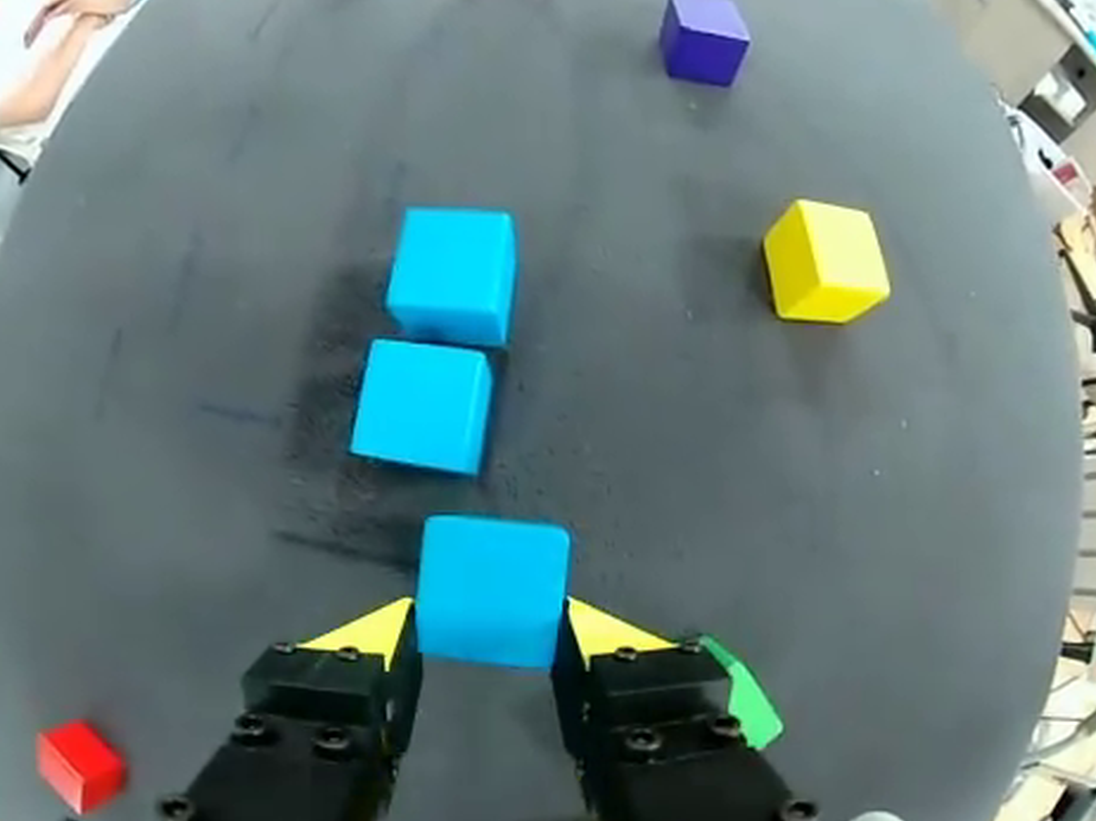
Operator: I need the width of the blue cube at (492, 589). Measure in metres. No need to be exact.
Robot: 0.03 meters
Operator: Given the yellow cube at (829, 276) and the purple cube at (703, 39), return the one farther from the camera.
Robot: the purple cube
